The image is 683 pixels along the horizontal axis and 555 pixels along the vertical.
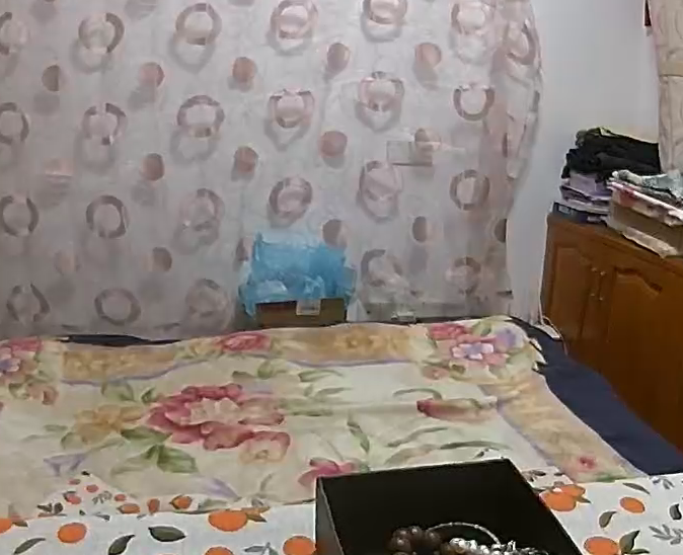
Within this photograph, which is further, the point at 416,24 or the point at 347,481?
the point at 416,24

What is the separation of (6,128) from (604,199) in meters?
2.07

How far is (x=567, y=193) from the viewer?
2324 millimetres

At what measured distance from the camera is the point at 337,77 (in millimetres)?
2114

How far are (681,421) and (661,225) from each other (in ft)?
1.97

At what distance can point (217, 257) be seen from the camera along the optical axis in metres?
2.17

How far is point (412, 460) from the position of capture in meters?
1.00

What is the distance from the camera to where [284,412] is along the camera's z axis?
1.18 meters

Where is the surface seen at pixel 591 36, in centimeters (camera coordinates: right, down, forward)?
(96.6, -100.9, 222.3)

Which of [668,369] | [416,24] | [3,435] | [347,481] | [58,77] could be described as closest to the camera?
[347,481]

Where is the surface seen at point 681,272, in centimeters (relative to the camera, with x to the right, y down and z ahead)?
(99.3, -6.7, 165.5)

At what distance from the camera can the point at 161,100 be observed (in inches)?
78.87

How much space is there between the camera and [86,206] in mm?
2018

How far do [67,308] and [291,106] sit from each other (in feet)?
3.44

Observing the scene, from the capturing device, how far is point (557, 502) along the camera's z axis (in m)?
0.42

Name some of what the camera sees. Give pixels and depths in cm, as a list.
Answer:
- floral blanket (239, 412): 117.4 cm

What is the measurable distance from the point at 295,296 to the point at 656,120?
1.62m

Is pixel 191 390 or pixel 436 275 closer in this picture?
pixel 191 390
